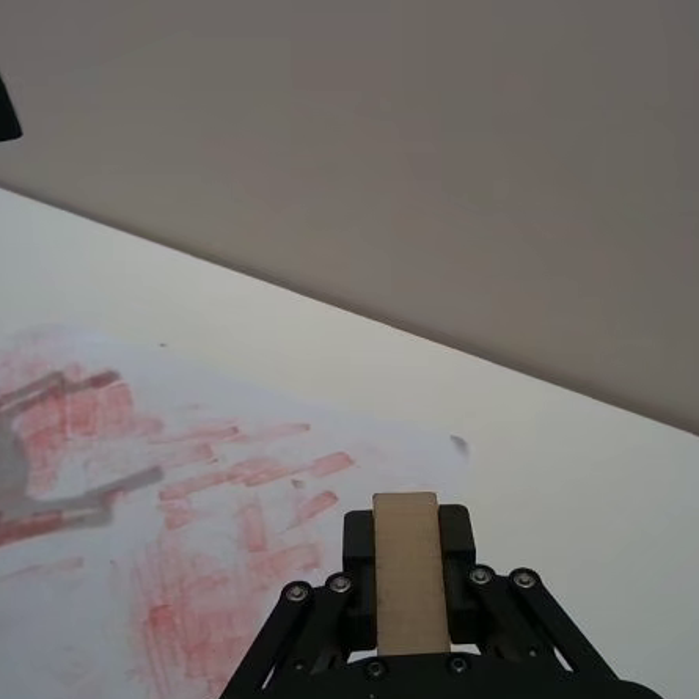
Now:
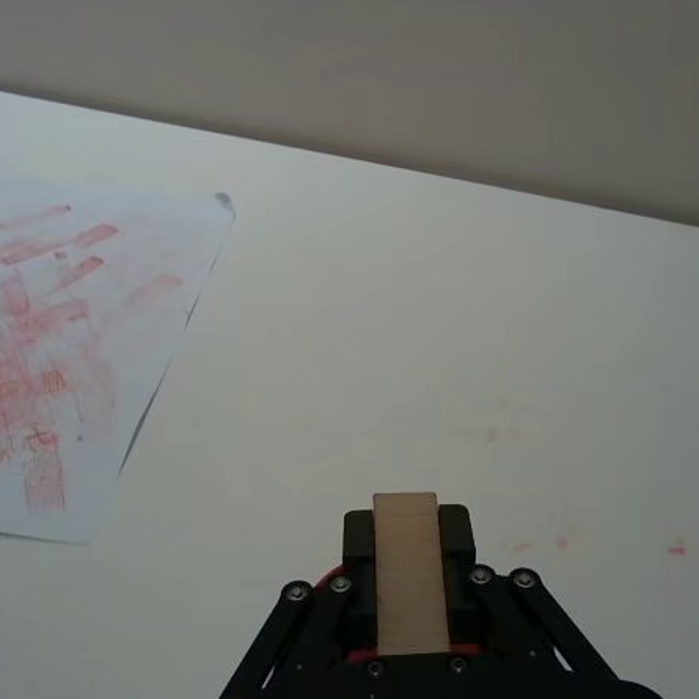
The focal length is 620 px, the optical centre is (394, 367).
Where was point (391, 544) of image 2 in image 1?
moved
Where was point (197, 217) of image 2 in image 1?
[433, 458]
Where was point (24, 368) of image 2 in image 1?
[256, 620]
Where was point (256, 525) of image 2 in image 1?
out of view
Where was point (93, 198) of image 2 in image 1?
[333, 420]
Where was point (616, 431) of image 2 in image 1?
out of view
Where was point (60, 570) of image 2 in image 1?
out of view
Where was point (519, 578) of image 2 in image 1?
on the gripper
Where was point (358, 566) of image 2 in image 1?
on the gripper
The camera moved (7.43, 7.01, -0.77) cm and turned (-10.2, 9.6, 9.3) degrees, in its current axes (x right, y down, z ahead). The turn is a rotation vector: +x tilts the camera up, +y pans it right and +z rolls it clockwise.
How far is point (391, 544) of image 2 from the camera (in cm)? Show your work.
Match in image 1: it moved, so can't triangulate
Depth ≈ 15.4 cm
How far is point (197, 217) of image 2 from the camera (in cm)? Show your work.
Match in image 1: (433, 458)
Lens distortion: small
Corrected for the turn = (433, 458) rotated by (10.2, -9.6, -9.3) degrees = (334, 348)
Disparity in x = 334 − 197 = 137 px
Pixels from centre = 334 − 394 = -60 px
Depth = (focal length × move right − pixels from centre × move ahead) / disparity = (620 × 7.43 − (-60) × (-0.77)) / 137 = (4606.6 − 46.2) / 137 = 4560.4 / 137 = 33.3 cm
